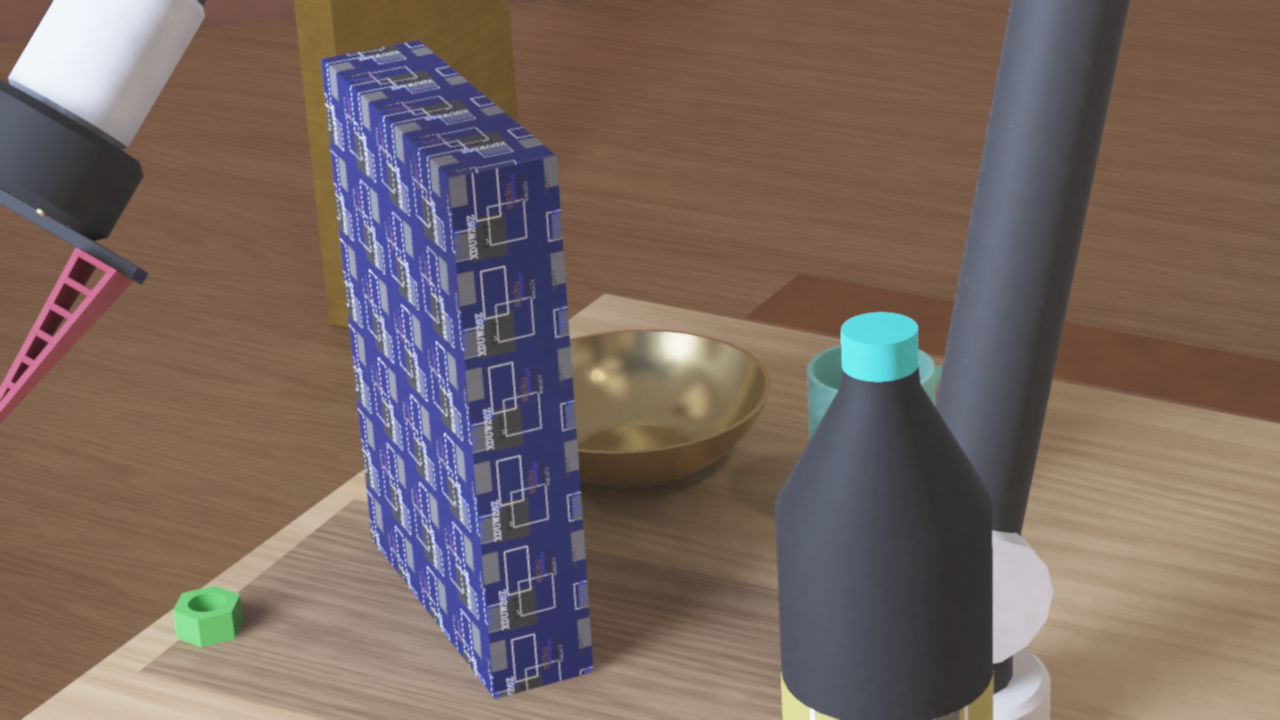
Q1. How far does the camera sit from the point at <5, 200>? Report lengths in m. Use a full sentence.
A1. The range from the camera to the point at <5, 200> is 1.24 m.

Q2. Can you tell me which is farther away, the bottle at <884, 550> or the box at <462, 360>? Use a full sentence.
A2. Of the bottle at <884, 550> and the box at <462, 360>, the one with the larger depth is the box.

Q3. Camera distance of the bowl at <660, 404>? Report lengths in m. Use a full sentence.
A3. From the lens, the bowl at <660, 404> is about 1.80 m away.

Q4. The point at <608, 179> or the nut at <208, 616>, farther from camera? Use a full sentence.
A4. Of the point at <608, 179> and the nut at <208, 616>, the more distant from the viewpoint is the point at <608, 179>.

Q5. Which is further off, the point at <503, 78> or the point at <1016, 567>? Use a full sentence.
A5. Of the point at <503, 78> and the point at <1016, 567>, the camera is farther from the point at <503, 78>.

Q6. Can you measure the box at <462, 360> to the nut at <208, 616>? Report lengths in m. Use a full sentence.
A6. Measured point to point, the box at <462, 360> and the nut at <208, 616> are 0.24 m apart.

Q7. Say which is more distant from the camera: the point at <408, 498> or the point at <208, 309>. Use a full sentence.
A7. Between the point at <208, 309> and the point at <408, 498>, the one that lies farther from the camera is the point at <208, 309>.

